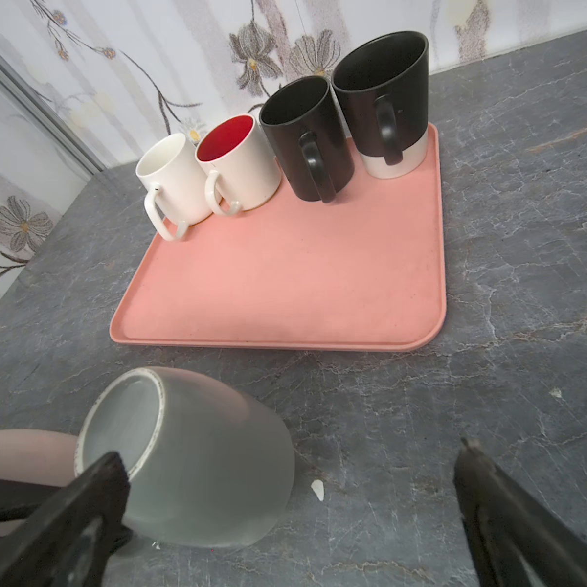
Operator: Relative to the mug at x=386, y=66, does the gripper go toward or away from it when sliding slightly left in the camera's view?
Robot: away from
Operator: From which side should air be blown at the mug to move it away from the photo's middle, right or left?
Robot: left
